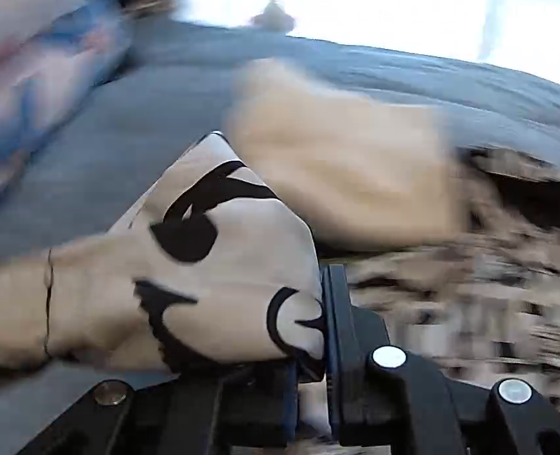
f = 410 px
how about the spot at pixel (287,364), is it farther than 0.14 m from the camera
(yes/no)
No.
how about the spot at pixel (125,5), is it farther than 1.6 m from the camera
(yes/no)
No.
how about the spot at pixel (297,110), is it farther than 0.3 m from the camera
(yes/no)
Yes.
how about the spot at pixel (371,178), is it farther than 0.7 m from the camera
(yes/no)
No.
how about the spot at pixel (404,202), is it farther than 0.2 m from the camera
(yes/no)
Yes.
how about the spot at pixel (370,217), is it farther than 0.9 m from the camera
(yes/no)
No.
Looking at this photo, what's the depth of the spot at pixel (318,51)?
Around 1.035 m.
